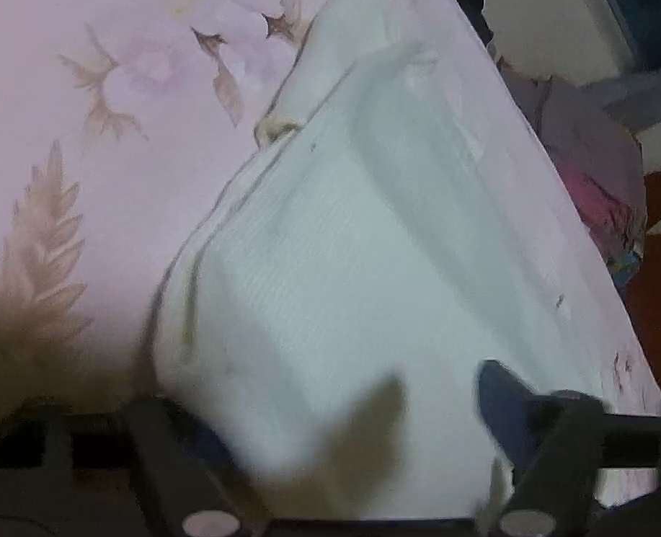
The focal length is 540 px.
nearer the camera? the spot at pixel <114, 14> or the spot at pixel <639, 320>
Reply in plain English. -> Of the two, the spot at pixel <114, 14> and the spot at pixel <639, 320>, the one nearest the camera is the spot at pixel <114, 14>.
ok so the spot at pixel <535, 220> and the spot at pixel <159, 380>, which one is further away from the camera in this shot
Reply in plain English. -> Of the spot at pixel <535, 220> and the spot at pixel <159, 380>, the one sitting further away is the spot at pixel <535, 220>.
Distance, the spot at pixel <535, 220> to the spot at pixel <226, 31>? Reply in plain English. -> The spot at pixel <535, 220> and the spot at pixel <226, 31> are 0.30m apart.
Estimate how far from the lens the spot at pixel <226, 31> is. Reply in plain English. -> Relative to the camera, the spot at pixel <226, 31> sits at a depth of 0.16m.
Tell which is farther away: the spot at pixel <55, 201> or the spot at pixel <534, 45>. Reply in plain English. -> For the spot at pixel <55, 201> versus the spot at pixel <534, 45>, the deeper object is the spot at pixel <534, 45>.
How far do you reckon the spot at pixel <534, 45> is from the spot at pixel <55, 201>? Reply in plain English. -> The segment joining the spot at pixel <534, 45> and the spot at pixel <55, 201> has a length of 2.01m.
